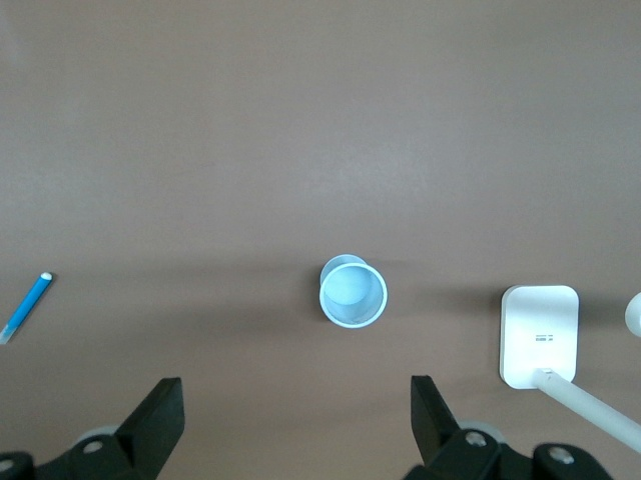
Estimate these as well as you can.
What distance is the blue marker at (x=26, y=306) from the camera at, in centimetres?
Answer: Depth: 59.1 centimetres.
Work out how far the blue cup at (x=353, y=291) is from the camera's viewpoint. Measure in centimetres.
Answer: I'd say 59.6 centimetres.
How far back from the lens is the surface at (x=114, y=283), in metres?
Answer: Roughly 0.601 metres.
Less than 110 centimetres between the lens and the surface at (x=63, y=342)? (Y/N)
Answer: Y
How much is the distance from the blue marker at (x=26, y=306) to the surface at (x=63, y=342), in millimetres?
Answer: It comes to 77 millimetres.
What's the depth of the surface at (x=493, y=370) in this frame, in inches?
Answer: It's 24.7 inches away.
